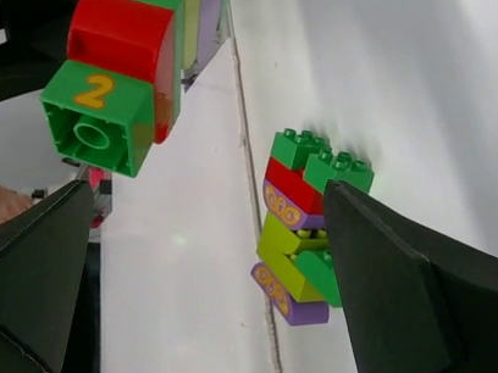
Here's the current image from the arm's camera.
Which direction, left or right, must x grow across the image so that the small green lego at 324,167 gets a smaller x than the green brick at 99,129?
left

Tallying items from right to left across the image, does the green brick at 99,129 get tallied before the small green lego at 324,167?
no

